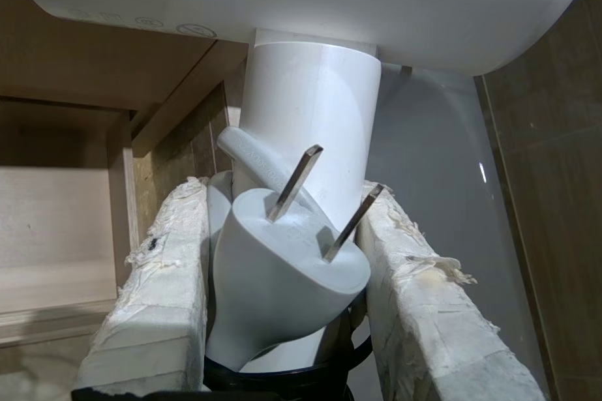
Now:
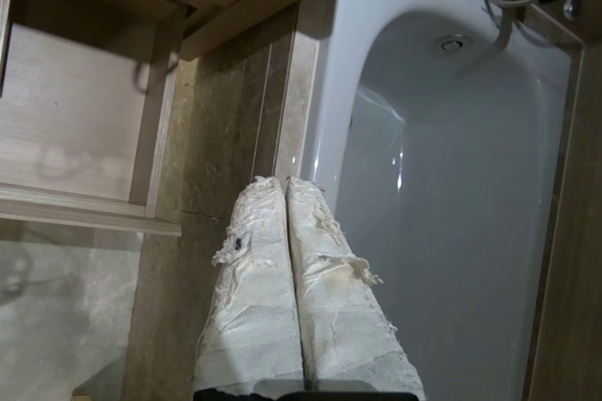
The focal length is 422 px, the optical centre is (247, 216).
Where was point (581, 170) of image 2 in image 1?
[517, 156]
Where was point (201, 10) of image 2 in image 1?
[141, 111]
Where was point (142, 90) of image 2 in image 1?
[105, 193]
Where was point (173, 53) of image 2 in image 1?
[126, 154]
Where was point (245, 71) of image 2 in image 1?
[194, 152]
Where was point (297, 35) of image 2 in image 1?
[229, 109]
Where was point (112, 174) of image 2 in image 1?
[95, 277]
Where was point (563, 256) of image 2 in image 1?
[532, 236]
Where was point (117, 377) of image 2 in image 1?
out of view
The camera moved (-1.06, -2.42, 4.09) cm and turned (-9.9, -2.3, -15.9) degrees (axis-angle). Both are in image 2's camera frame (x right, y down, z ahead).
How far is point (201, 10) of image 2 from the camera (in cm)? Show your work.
In image 1: (141, 111)
Lens distortion: small
With the camera's turn undone = (141, 111) rotated by (9.9, 2.3, 15.9) degrees = (197, 6)
Disparity in x = 197 - 201 = -4 px, too small to triangulate
Depth ≈ 70.4 cm
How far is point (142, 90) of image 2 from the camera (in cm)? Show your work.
In image 1: (105, 193)
Lens distortion: small
With the camera's turn undone = (105, 193) rotated by (9.9, 2.3, 15.9) degrees = (141, 83)
Disparity in y = 83 - 90 = -7 px, too small to triangulate
Depth ≈ 81.8 cm
